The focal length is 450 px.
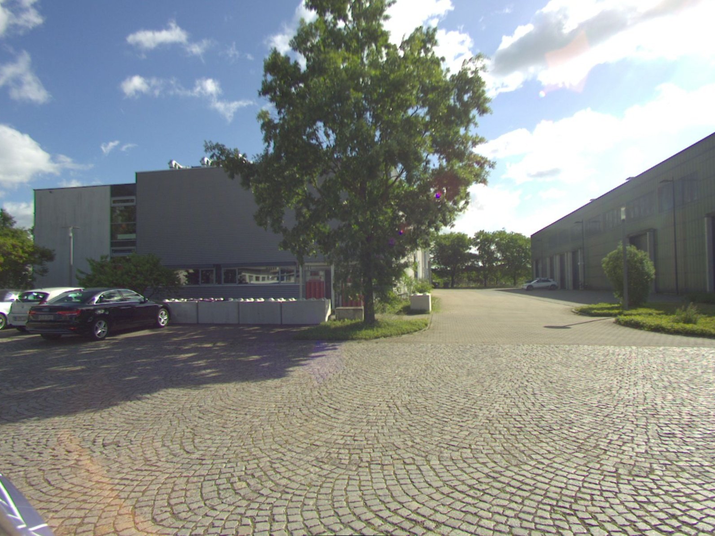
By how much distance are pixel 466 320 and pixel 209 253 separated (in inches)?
719

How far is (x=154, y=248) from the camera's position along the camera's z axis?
28996mm

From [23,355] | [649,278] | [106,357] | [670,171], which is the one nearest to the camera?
[106,357]

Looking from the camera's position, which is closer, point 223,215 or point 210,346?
point 210,346

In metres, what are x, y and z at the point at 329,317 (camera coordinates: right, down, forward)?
(-0.99, 1.74, 15.93)

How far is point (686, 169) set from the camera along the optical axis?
3148 cm

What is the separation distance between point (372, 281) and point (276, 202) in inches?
156

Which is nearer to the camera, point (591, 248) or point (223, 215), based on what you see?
point (223, 215)

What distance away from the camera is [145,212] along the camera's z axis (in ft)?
95.9

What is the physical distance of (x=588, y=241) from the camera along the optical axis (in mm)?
53093

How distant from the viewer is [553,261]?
2836 inches

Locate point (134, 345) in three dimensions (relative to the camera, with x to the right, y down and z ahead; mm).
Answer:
(-5839, 1975, 11659)

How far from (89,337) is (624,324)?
15.9 meters

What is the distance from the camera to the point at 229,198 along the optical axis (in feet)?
92.4

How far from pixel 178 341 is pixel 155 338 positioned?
1.16 metres

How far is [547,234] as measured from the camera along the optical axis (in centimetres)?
7392

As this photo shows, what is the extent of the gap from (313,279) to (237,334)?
23.5 feet

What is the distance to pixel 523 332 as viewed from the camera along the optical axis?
12599 millimetres

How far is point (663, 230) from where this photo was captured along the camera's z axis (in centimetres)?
3504

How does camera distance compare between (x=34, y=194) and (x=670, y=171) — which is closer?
(x=34, y=194)

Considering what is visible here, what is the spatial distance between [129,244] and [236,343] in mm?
21797

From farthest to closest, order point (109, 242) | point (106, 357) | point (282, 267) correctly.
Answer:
point (109, 242), point (282, 267), point (106, 357)

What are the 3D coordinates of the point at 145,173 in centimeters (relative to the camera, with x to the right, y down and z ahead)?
(-1409, -609, 2945)
